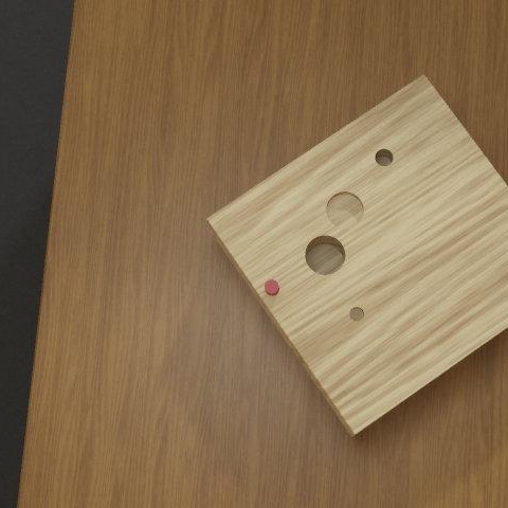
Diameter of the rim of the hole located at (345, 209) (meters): 0.03
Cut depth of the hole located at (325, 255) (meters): 0.04
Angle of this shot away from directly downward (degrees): 11
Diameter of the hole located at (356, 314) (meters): 0.01
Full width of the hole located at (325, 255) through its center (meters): 0.03
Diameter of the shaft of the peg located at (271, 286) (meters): 0.01
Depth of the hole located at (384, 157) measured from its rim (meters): 0.02
